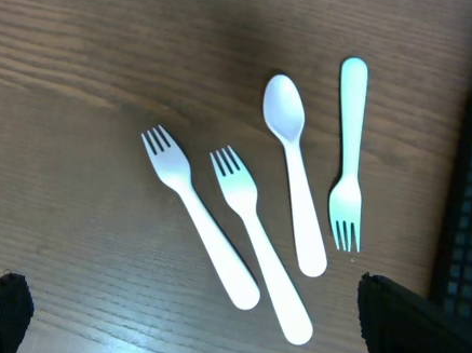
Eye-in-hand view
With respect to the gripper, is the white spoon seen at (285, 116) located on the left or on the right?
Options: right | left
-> right
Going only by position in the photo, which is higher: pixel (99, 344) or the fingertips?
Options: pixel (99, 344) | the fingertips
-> the fingertips
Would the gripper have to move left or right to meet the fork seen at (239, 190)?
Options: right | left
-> right
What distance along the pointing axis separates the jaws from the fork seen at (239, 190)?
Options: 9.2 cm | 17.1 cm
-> 17.1 cm
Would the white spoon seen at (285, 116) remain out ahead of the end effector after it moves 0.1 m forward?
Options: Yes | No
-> Yes
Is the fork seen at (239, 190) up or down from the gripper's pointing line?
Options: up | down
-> down
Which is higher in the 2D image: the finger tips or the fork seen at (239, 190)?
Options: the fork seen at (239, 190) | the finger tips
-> the fork seen at (239, 190)
